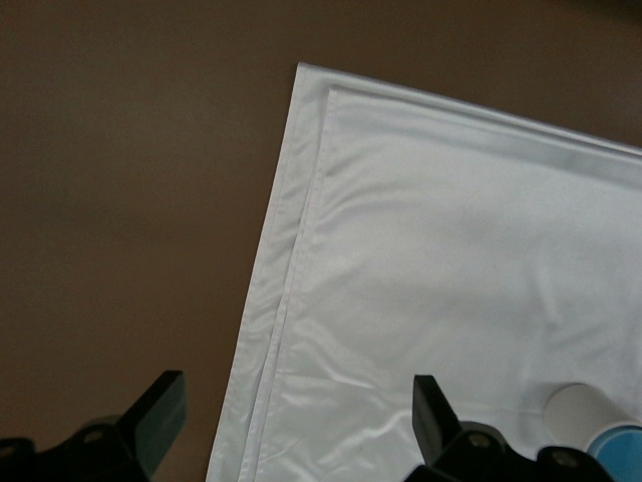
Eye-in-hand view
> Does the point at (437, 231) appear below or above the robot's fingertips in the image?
above
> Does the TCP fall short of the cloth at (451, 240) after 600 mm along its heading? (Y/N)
N
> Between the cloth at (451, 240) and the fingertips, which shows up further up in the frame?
the cloth at (451, 240)
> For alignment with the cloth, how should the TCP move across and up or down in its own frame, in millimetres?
163 mm right, then 41 mm up
